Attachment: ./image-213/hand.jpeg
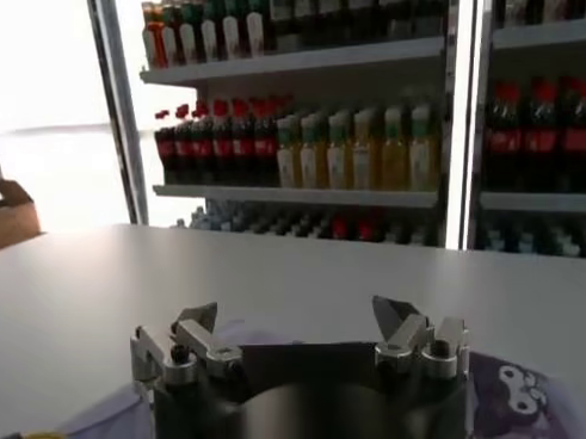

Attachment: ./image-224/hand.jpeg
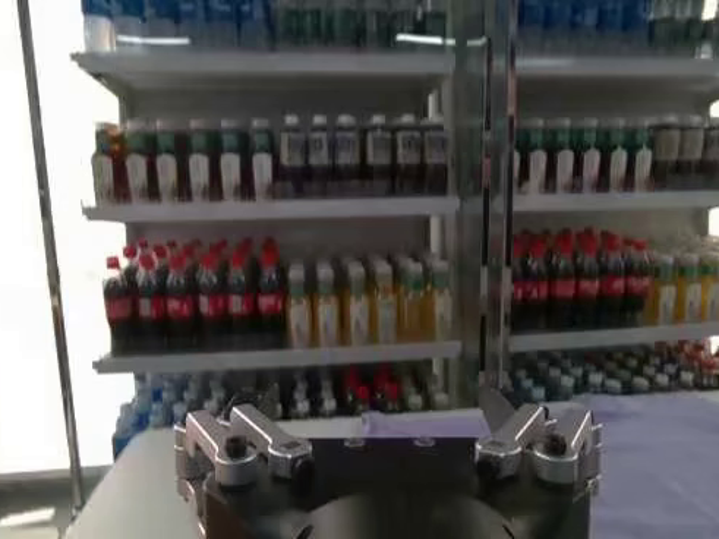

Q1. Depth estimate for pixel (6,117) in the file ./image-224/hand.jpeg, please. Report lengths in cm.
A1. It's about 104.9 cm away.

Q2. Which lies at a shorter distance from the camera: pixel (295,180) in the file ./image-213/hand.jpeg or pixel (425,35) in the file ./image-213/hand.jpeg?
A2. Pixel (425,35) in the file ./image-213/hand.jpeg, I think.

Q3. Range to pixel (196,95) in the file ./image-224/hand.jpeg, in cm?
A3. The depth is 93.1 cm.

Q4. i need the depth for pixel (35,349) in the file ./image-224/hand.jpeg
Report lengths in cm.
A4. Close to 114.6 cm.

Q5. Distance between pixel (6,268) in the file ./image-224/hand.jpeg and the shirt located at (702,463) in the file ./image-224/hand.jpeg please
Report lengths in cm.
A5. 133.6 cm or so.

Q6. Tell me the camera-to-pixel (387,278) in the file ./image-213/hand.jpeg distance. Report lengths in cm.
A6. That's 44.1 cm.

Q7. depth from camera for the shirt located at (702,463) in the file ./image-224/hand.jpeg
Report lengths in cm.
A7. 44.3 cm or so.

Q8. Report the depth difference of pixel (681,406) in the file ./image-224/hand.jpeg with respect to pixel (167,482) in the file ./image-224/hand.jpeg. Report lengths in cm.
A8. Pixel (681,406) in the file ./image-224/hand.jpeg is farther by 13.0 cm.

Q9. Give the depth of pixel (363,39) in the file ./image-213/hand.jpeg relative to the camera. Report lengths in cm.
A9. Looks like 100.5 cm.

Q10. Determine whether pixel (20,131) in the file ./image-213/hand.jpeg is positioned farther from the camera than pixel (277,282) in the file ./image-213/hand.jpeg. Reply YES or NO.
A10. YES

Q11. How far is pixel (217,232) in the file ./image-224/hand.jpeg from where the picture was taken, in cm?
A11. I'd say 100.2 cm.

